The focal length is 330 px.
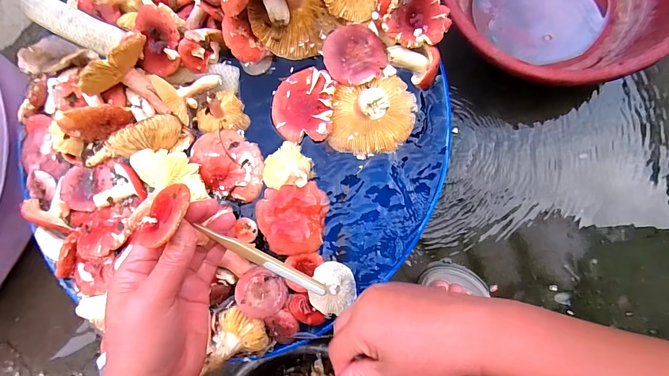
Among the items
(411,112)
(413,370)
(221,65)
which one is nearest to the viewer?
(413,370)

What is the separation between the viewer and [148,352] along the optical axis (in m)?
0.224

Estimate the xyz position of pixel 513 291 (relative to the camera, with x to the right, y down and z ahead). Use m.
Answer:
(0.291, 0.169, 0.529)

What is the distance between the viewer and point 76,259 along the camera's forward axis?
41.9 centimetres

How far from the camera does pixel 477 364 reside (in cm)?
22.3

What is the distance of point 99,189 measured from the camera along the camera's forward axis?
1.376 feet

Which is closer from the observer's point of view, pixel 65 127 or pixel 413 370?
pixel 413 370

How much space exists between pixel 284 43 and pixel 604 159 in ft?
1.738

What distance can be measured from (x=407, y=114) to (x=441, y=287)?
0.295 meters

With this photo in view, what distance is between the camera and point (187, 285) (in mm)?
296

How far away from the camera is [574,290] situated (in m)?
0.521

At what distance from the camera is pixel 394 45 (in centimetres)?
37.8

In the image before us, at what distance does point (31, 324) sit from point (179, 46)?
2.194ft

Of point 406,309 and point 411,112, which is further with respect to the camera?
point 411,112

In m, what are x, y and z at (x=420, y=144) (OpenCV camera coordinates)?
(0.100, -0.050, 0.375)

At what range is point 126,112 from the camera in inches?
16.06

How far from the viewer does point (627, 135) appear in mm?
513

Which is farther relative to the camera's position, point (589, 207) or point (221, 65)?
point (589, 207)

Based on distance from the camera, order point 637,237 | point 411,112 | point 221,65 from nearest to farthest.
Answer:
point 411,112 < point 221,65 < point 637,237

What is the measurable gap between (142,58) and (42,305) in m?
0.579

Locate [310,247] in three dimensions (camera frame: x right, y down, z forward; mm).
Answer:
(-27, 69, 378)

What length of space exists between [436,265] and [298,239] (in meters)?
0.288

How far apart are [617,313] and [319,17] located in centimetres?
62.6
